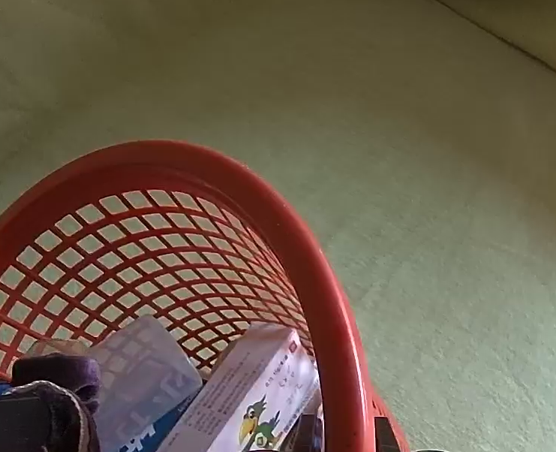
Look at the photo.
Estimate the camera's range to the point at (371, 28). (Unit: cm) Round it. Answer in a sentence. The range from the camera to the point at (371, 28) is 44 cm.
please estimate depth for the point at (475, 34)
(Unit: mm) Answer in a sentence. The point at (475, 34) is at a depth of 429 mm.
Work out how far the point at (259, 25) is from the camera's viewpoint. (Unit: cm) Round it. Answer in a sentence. The range from the camera to the point at (259, 25) is 45 cm.
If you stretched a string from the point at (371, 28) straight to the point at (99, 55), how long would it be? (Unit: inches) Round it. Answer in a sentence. The distance of the point at (371, 28) from the point at (99, 55) is about 9 in.
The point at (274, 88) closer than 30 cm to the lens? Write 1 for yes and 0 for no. 0
